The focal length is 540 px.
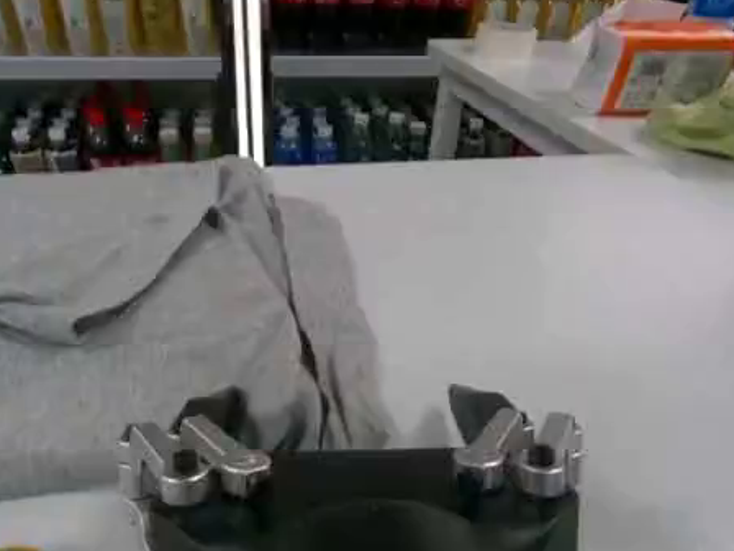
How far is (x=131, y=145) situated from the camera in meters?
1.10

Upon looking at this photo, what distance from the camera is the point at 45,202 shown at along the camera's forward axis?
357mm

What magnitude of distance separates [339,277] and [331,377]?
8.2 cm

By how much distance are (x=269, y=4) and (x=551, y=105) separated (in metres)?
0.60

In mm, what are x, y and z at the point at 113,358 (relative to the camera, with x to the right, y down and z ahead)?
(-116, 38, 239)

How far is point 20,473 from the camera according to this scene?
0.18 metres

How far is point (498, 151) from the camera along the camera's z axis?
1.32 meters

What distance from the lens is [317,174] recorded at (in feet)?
1.43

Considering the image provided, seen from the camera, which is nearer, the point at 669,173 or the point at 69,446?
the point at 69,446

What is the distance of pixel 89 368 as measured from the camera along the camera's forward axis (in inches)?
9.16

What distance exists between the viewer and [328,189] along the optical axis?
0.41 metres

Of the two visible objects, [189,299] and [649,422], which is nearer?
[649,422]

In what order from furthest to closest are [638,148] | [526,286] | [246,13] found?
[246,13], [638,148], [526,286]

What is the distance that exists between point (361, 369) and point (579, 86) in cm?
58.9

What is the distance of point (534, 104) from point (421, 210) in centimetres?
38.6

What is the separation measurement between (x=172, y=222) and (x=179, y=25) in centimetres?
85.2

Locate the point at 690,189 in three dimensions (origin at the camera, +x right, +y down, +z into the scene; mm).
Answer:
(273, -72, 476)

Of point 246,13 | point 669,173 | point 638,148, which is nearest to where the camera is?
point 669,173

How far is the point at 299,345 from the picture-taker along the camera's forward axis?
26.1 centimetres

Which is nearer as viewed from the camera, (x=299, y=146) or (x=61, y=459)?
(x=61, y=459)

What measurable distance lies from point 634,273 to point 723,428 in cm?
12.8

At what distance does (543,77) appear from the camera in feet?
2.63

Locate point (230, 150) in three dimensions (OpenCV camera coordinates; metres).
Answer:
(-0.290, -0.264, 1.136)
